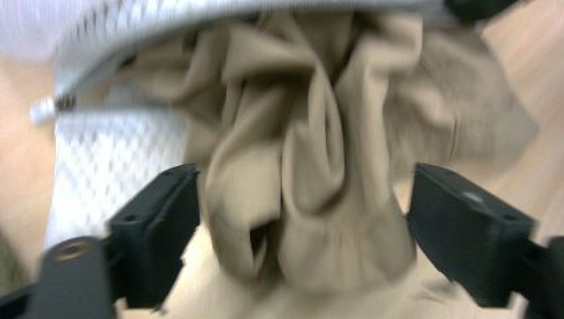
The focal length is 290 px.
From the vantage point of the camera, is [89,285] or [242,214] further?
[242,214]

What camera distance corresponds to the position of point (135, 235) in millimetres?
61

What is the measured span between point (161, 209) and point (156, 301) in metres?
0.02

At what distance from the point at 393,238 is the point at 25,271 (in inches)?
5.98

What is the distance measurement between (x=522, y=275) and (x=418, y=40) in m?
0.08

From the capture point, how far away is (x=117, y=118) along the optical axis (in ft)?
0.48

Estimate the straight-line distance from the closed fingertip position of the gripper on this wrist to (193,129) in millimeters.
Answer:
53

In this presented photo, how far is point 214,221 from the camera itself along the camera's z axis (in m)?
0.09

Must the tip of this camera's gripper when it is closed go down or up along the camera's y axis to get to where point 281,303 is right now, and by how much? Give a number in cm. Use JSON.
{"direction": "down", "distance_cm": 5.5}

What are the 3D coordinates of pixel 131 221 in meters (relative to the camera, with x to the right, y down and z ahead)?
(-0.033, 0.014, 0.064)

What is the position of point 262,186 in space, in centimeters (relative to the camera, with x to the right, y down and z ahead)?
(-0.6, 0.8, 8.9)

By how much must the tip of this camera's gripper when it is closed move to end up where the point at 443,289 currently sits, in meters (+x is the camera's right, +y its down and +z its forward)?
(0.063, 0.051, 0.016)

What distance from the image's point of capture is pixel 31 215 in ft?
0.45

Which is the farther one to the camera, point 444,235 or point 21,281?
point 21,281

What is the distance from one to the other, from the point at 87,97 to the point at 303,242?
0.13 metres

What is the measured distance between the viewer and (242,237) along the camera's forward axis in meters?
0.09

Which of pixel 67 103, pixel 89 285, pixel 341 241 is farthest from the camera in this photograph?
pixel 67 103

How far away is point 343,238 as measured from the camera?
0.11 m

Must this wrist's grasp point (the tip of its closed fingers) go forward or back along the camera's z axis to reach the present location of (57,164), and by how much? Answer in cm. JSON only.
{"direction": "forward", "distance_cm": 3.4}

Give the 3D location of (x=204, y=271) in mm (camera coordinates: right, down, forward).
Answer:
(-35, 50, 128)

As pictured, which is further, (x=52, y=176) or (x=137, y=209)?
(x=52, y=176)

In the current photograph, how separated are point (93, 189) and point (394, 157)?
150 mm

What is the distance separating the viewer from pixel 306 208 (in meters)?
0.11

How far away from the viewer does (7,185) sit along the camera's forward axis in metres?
0.14

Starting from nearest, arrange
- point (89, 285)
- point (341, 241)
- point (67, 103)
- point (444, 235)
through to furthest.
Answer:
1. point (89, 285)
2. point (444, 235)
3. point (341, 241)
4. point (67, 103)

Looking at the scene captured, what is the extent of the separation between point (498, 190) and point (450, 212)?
103 millimetres

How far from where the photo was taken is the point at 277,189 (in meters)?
0.09
